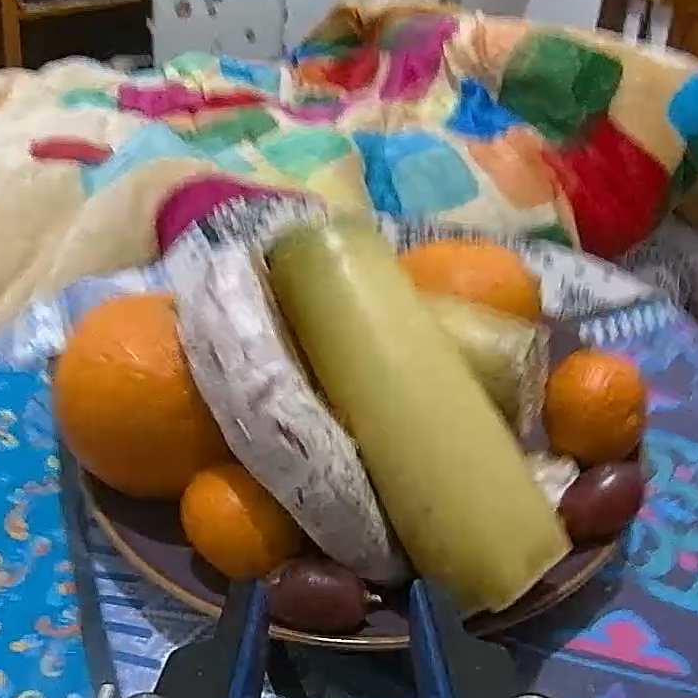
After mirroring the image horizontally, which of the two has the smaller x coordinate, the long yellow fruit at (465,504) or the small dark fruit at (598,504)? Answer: The small dark fruit.
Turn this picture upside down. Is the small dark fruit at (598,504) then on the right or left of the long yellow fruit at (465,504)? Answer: Left.
